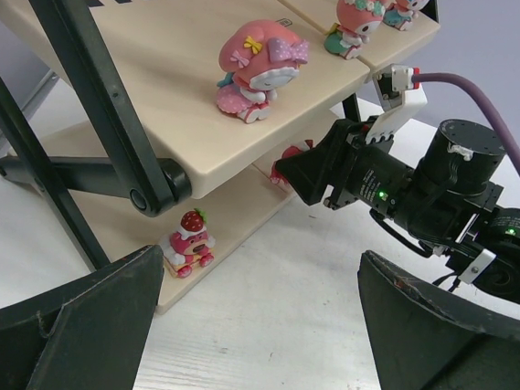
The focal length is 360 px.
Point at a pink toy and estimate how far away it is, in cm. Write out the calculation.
Pixel: (261, 57)
Opposite edges: (223, 110), (285, 27)
Span in pixels = √((285 − 223)² + (110 − 27)²) = 104 px
Real span ≈ 6.0 cm
Depth = focal length × real span ÷ span in pixels = 360 × 6.0 ÷ 104 = 20.8 cm
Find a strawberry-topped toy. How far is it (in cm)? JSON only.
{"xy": [186, 247], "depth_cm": 35.1}
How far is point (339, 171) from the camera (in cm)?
36.9
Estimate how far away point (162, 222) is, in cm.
40.2
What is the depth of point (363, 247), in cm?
52.5
